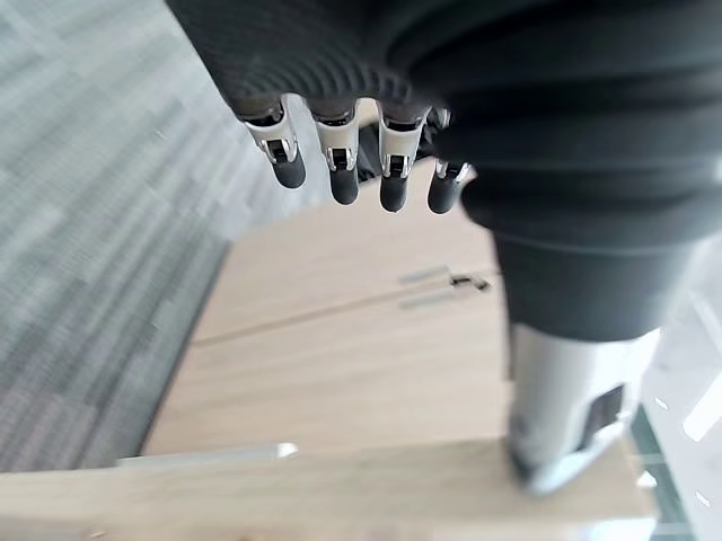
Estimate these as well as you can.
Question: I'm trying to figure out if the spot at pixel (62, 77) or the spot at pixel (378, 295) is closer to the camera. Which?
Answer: The spot at pixel (378, 295).

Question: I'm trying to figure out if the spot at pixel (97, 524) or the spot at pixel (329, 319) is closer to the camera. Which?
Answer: The spot at pixel (97, 524).

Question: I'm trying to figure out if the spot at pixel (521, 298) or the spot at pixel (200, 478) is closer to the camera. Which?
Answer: The spot at pixel (521, 298).

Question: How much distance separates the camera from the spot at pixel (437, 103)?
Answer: 6.2 cm.

